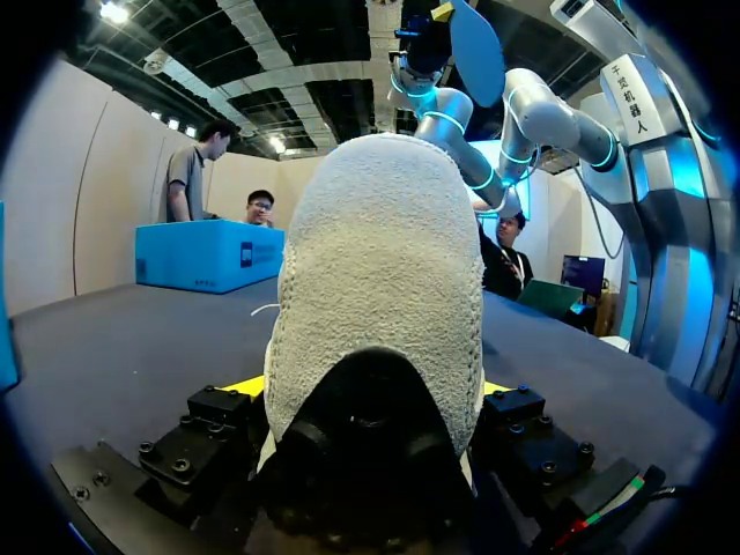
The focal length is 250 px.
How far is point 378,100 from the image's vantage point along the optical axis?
12.136ft

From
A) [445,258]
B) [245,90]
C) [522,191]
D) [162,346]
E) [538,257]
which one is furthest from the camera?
[245,90]

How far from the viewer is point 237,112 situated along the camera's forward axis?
3587 mm

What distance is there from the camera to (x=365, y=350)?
51mm

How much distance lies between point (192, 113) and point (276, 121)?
77.26 inches

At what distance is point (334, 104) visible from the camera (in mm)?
3953

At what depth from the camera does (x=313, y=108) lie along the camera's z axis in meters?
3.978

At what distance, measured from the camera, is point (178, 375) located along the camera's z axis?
0.134 metres

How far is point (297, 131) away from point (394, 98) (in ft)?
17.964

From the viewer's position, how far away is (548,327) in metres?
0.315

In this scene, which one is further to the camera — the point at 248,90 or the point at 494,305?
the point at 248,90

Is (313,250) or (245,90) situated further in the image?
(245,90)

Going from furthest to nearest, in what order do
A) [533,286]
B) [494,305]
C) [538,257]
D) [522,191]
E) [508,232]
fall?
[538,257] → [522,191] → [508,232] → [533,286] → [494,305]

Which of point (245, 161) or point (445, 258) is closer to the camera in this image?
point (445, 258)

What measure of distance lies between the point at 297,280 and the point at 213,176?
8.935 feet

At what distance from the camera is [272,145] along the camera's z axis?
4867mm

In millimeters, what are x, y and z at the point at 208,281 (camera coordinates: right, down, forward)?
(-307, -3, 400)

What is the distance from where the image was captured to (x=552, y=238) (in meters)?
2.031

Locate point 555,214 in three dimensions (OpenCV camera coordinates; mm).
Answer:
(2032, -742, 1999)

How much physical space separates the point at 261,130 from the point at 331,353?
5.999 m

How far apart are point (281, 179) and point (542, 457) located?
298.2cm

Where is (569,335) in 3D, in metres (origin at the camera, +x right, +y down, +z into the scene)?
(0.306, 0.080, 0.272)

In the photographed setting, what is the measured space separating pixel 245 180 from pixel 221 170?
1.030 feet
